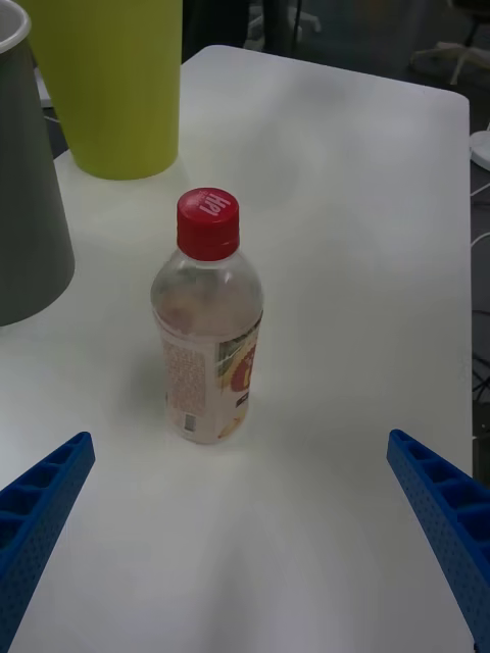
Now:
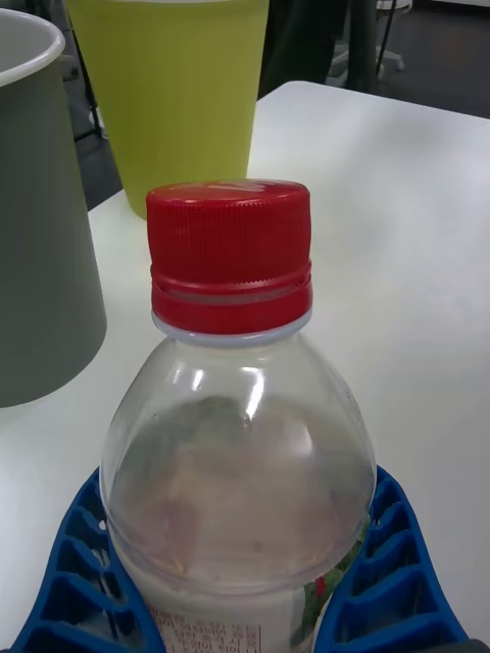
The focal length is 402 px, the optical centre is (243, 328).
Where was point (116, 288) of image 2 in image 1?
[78, 232]
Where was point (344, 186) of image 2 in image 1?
[265, 139]
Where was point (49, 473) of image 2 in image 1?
[50, 368]
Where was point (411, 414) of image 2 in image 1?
[323, 304]
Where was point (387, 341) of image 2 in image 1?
[304, 256]
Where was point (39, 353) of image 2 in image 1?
[28, 277]
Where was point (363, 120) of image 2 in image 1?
[279, 82]
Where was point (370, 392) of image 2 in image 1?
[292, 292]
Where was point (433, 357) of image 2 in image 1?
[338, 265]
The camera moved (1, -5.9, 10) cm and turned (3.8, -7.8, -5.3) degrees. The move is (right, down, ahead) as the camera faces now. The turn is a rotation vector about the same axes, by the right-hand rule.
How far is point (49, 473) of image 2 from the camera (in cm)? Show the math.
Same point in image 1: (50, 368)
Lens distortion: small
Without the rotation = (50, 368) rotated by (-3.8, 7.8, 5.3) degrees = (109, 377)
Parallax in y = 377 - 473 = -96 px
Pixels from centre = 377 - 328 = 49 px
Depth = (focal length * move down - pixels from centre * move ahead) / parallax = (402 * (-5.9) - 49 * 10) / (-96) = (-2371.8 - 490) / (-96) = -2861.8 / (-96) = 29.8 cm
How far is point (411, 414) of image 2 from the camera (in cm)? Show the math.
Same point in image 1: (323, 304)
Lens distortion: small
Without the rotation = (323, 304) rotated by (-3.8, 7.8, 5.3) degrees = (382, 341)
Parallax in y = 341 - 414 = -73 px
Pixels from centre = 341 - 328 = 13 px
Depth = (focal length * move down - pixels from centre * move ahead) / parallax = (402 * (-5.9) - 13 * 10) / (-73) = (-2371.8 - 130) / (-73) = -2501.8 / (-73) = 34.3 cm
